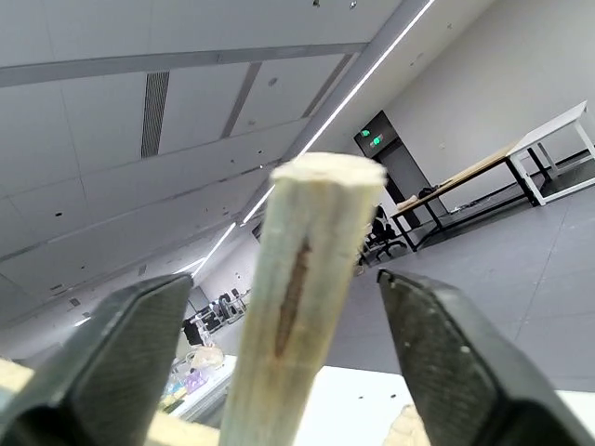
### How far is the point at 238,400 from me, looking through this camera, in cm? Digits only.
10

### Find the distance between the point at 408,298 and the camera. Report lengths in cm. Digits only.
8

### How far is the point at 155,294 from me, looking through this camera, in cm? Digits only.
7

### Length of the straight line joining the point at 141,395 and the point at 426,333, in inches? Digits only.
3

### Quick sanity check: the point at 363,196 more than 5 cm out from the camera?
Yes.

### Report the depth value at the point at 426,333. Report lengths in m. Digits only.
0.07

